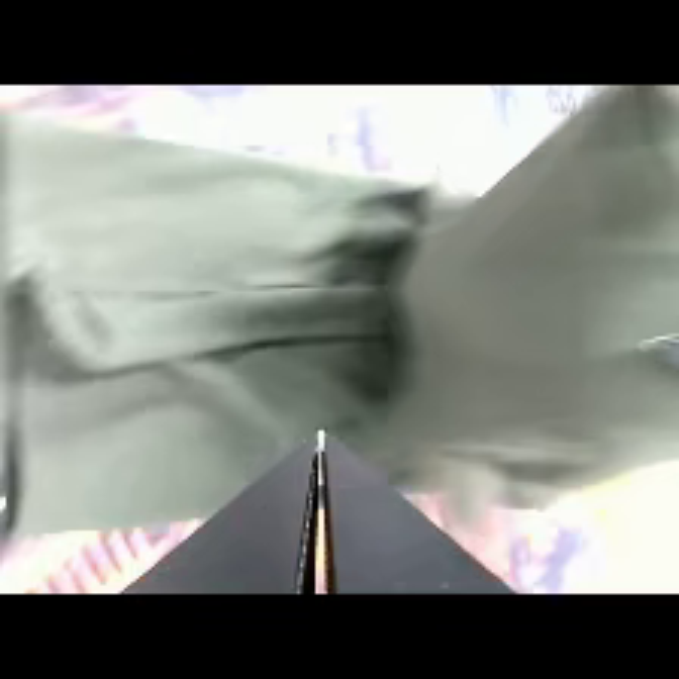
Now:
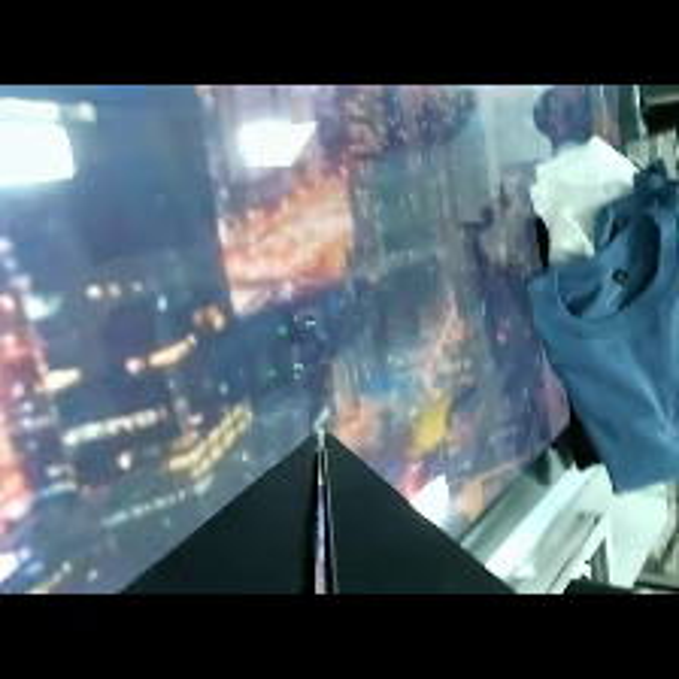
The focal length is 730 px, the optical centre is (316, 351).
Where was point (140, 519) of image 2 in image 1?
out of view
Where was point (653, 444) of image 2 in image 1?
out of view
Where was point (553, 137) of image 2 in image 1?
out of view
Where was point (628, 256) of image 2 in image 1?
out of view
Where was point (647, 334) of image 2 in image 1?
out of view
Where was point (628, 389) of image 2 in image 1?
out of view
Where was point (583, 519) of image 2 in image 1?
out of view
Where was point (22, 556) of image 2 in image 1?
out of view
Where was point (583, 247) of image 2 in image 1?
out of view
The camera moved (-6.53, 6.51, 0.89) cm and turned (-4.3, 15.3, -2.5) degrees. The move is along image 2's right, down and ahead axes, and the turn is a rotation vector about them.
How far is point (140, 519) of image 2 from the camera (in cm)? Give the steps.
Same point in image 1: out of view, so can't triangulate
Depth by eye: about 39.9 cm
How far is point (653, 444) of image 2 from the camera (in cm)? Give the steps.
Same point in image 1: out of view, so can't triangulate
Depth by eye: about 81.2 cm
